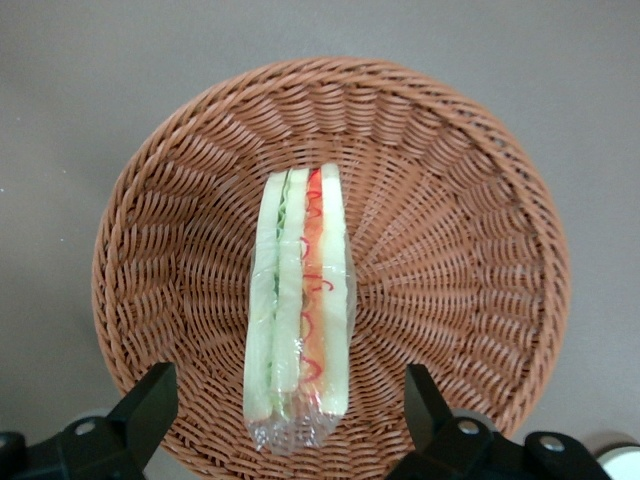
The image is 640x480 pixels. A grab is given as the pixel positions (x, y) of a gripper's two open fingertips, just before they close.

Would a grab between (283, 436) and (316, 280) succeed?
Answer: No

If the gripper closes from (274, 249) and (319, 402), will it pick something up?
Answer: No

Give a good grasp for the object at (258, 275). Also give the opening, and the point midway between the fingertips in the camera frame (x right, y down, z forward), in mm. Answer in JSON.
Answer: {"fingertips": [[214, 333], [381, 325]], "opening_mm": 82, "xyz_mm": [-12, 42, 191]}

